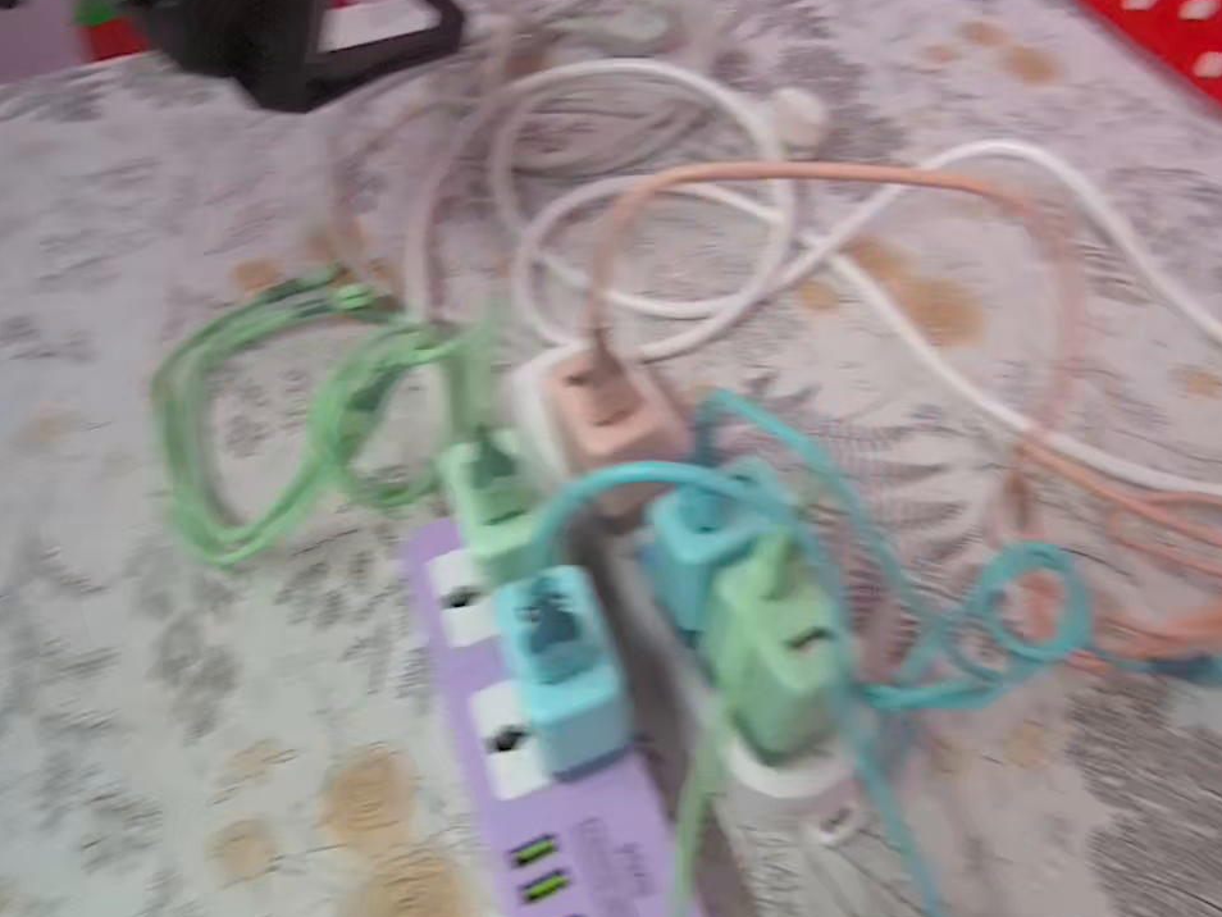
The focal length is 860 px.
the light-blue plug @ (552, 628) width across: 1 inch
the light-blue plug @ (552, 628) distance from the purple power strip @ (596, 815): 2 inches
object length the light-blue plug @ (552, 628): 2 inches
